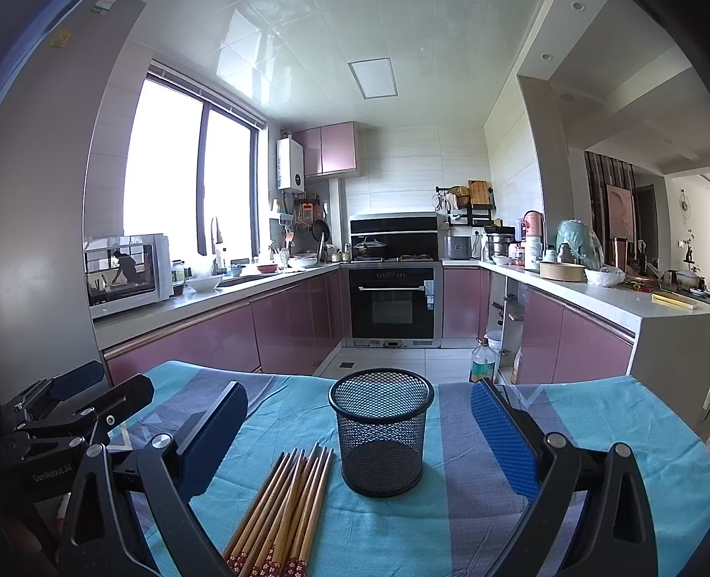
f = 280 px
Is the point at (x=348, y=230) less than 1.2 m from the camera? Answer in JSON. Answer: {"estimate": false}
The point at (x=318, y=508) — depth? Measure in metres. Answer in JSON. Answer: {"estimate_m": 0.18}
What's the depth to the chopsticks at (x=284, y=504)? Measure in metres. Answer in JSON. Answer: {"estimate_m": 0.18}
Based on this photo, what's the distance between the point at (x=295, y=145) and the chopsticks at (x=284, y=504)? Measure in metres. Answer in JSON. Answer: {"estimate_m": 2.82}
What is the distance between the camera and the point at (x=567, y=236)? Measure in metres. Answer in JSON. Answer: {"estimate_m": 1.20}
So which is further, the point at (x=483, y=354) or the point at (x=295, y=145)? Answer in JSON. Answer: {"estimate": "point at (x=295, y=145)"}
Need depth of the point at (x=401, y=399) from the camera. Measure in metres. Answer in JSON. Answer: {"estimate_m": 0.24}
Is the point at (x=198, y=109) more distant from the camera than 0.6 m? Answer in JSON. Answer: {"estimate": true}
